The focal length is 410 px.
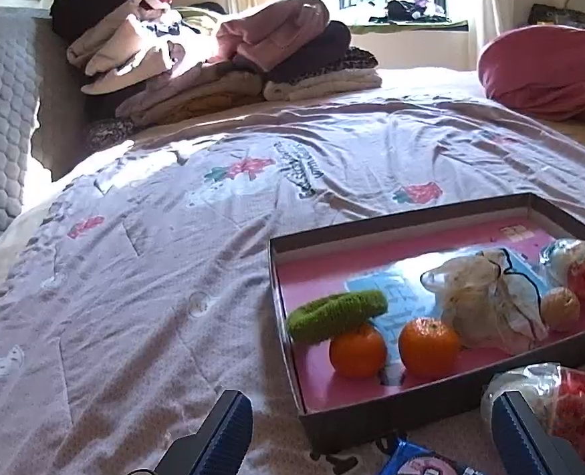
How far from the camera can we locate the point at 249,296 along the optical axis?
1.220ft

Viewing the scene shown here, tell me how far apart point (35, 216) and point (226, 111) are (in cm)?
70.9

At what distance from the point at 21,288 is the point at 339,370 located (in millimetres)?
438

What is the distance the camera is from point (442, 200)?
504 millimetres

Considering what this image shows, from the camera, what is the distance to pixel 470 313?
0.853ft

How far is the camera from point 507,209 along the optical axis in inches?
16.61

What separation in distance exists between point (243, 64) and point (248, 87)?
0.270 ft

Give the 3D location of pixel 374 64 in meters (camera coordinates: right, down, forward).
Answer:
(0.255, -0.603, 1.319)

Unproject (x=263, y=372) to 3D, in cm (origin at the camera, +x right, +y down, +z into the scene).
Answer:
(-2.3, 9.6, 28.7)

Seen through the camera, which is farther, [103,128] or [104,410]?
[103,128]

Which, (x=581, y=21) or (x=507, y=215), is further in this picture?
(x=581, y=21)

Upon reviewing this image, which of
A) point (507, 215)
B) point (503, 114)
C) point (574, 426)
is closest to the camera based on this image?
point (574, 426)

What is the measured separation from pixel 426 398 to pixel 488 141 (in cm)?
56.7

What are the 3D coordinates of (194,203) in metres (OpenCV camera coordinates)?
(-0.140, -0.050, 0.579)

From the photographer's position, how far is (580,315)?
261 mm

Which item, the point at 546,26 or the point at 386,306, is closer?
the point at 386,306

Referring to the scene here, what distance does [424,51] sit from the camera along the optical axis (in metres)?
2.764

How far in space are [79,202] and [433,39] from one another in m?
2.855

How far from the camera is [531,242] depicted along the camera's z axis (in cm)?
37.3

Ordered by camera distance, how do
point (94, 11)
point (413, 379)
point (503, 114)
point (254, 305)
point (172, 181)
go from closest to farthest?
point (413, 379) < point (254, 305) < point (172, 181) < point (503, 114) < point (94, 11)

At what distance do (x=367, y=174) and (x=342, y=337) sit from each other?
371mm

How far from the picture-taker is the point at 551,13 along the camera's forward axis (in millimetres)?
2445

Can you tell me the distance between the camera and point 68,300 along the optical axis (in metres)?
0.414
